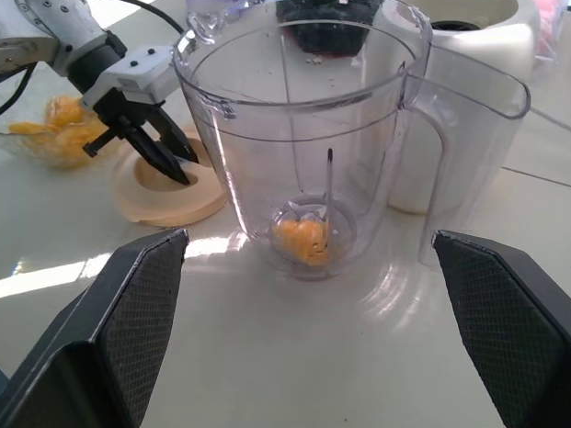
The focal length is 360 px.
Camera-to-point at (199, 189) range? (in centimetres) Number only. 35.0
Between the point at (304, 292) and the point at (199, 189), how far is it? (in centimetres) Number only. 14.6
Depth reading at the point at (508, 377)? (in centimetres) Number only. 6.9
